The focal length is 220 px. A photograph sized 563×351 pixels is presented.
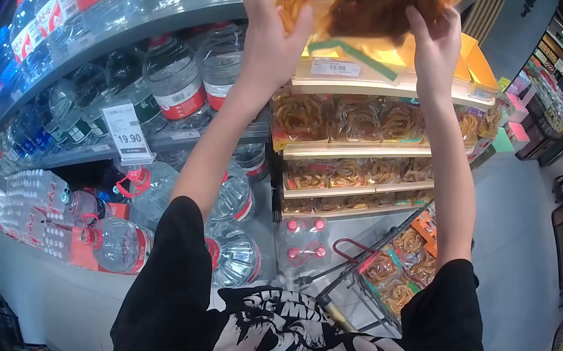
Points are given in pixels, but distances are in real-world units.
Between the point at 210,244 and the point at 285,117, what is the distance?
16.71 inches

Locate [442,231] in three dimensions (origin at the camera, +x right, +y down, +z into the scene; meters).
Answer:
(0.239, 0.085, 0.257)

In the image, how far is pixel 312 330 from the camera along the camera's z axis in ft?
1.076

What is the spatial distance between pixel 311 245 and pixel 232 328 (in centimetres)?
101.0

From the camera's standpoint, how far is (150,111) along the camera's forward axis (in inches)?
23.15

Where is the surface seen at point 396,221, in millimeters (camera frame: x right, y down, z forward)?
(888, 359, 1511)

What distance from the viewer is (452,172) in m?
0.219

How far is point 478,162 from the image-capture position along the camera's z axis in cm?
105.0

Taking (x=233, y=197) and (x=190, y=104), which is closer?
(x=190, y=104)

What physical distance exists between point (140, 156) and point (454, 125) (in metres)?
0.799

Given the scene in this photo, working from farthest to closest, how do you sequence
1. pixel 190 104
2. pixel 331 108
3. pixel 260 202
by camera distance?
pixel 260 202, pixel 331 108, pixel 190 104

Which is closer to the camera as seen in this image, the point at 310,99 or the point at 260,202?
the point at 310,99

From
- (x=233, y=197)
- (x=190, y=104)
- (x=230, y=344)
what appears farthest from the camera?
(x=233, y=197)

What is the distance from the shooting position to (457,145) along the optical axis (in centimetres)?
20.1

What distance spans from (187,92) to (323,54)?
0.395 metres

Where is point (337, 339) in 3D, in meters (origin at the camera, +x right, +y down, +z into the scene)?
(0.085, 0.268, 0.275)

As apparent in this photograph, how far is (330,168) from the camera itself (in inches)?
37.68

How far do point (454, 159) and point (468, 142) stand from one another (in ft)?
2.794

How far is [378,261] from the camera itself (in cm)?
95.4

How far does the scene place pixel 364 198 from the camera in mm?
1398

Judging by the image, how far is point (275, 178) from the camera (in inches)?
59.72

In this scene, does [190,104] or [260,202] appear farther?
[260,202]

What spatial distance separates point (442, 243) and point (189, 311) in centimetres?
37.6
